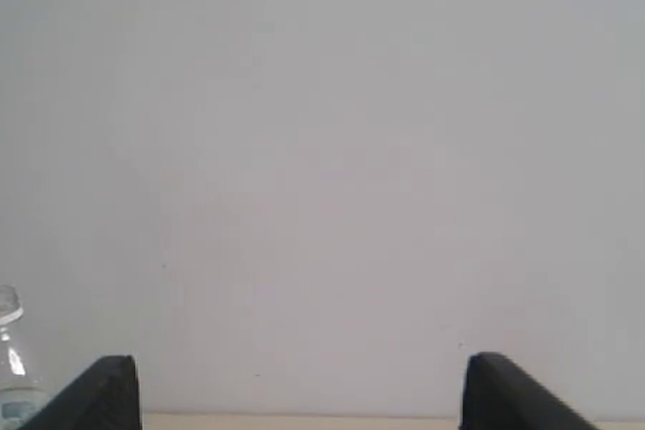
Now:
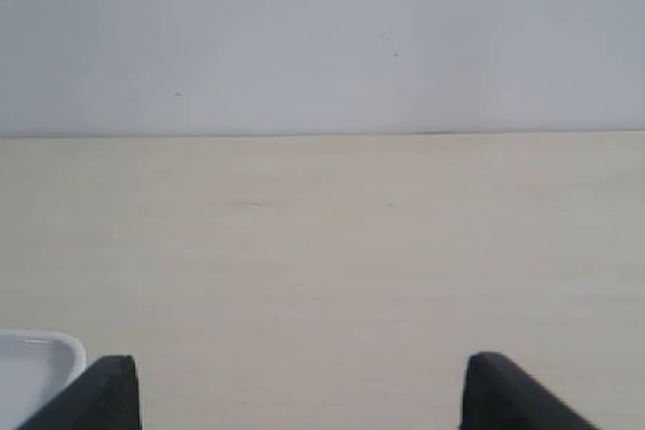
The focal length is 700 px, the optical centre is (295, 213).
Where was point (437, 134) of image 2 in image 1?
hidden
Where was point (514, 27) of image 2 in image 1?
[580, 328]
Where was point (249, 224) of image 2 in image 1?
out of view
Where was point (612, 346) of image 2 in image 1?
out of view
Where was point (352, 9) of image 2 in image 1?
[426, 308]
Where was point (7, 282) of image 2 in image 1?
out of view
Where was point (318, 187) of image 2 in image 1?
out of view
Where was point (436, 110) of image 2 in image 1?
hidden
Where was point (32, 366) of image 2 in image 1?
out of view
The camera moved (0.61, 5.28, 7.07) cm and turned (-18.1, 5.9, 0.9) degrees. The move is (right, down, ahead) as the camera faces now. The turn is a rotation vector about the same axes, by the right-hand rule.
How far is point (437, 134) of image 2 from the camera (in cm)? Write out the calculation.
In image 1: hidden, so can't triangulate
Depth ≈ 69.3 cm
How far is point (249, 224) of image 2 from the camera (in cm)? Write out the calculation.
In image 1: out of view, so can't triangulate
Depth ≈ 54.8 cm
